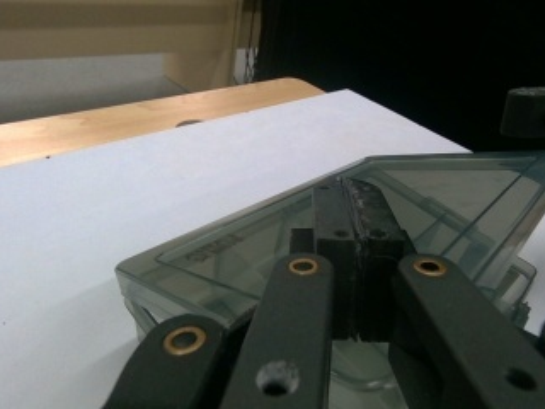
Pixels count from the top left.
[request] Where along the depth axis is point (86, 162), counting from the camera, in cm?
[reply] 29.6 cm
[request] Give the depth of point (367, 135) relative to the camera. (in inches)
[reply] 16.6 in
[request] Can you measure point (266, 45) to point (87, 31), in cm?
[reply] 63.6 cm
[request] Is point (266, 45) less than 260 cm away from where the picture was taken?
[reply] yes
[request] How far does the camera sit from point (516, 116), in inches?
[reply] 7.4 in
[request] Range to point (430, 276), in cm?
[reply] 6.9 cm
